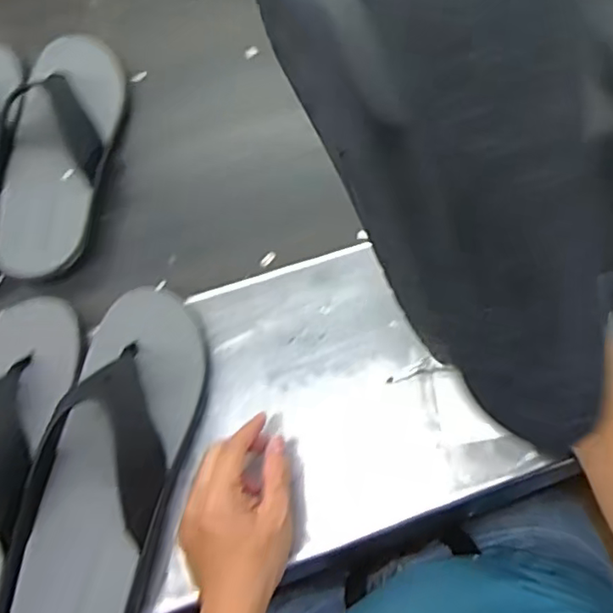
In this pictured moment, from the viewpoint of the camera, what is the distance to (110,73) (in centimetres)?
68.4

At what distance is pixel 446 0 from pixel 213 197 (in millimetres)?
454

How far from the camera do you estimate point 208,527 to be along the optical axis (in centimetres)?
46.1

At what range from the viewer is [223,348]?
564mm

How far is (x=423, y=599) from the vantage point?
436 millimetres

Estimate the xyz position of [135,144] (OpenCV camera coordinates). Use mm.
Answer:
(-181, -180, 659)

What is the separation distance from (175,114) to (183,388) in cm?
32.0

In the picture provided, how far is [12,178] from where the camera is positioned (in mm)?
634

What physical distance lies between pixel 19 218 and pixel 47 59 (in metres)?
0.200

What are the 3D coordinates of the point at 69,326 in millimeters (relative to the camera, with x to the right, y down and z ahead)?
(-211, 11, 592)

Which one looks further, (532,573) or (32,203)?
(32,203)

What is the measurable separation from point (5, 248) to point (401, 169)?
0.475 metres

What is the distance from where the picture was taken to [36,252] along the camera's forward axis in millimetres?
620

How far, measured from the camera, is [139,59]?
0.700 metres

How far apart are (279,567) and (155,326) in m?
0.229

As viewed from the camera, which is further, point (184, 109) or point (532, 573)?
point (184, 109)

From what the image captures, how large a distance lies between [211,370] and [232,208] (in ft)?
0.575

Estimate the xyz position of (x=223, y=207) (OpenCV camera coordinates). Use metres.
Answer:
(-0.084, -0.109, 0.638)

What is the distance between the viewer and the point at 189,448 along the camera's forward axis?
53.8cm

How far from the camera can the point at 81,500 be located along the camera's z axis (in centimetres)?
49.5
